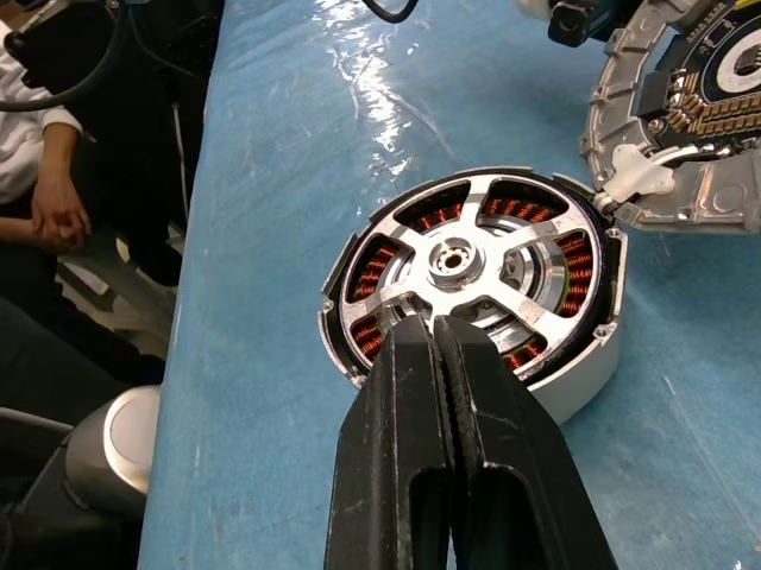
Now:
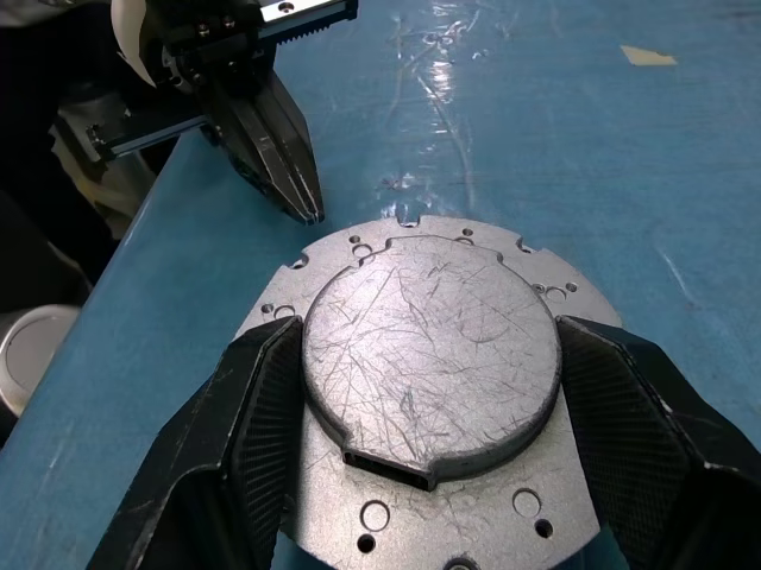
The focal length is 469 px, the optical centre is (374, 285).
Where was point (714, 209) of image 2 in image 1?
hidden
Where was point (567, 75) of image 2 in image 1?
[490, 35]
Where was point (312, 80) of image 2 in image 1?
[281, 122]
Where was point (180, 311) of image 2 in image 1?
[250, 322]
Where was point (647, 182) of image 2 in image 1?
[587, 83]
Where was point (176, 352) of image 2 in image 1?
[261, 350]
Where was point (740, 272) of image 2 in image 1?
hidden
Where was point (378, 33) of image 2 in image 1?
[321, 67]
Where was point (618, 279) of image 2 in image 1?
hidden
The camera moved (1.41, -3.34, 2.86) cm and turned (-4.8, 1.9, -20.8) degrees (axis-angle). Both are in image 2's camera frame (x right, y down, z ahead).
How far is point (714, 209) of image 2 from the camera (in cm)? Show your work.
Match in image 1: hidden, so can't triangulate
Depth ≈ 19.4 cm
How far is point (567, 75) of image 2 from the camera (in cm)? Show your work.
Match in image 1: (490, 35)
Lens distortion: small
With the camera's turn undone = (490, 35) rotated by (4.8, -1.9, 20.8) degrees = (570, 44)
Parallax in y = 44 - 75 = -31 px
Pixels from centre = 44 - 285 = -241 px
Depth = (focal length × move down - pixels from centre × move ahead) / parallax = (469 × (-3.34) - (-241) × 2.86) / (-31) = (-1566.46 - (-689.26)) / (-31) = -877.2 / (-31) = 28.3 cm
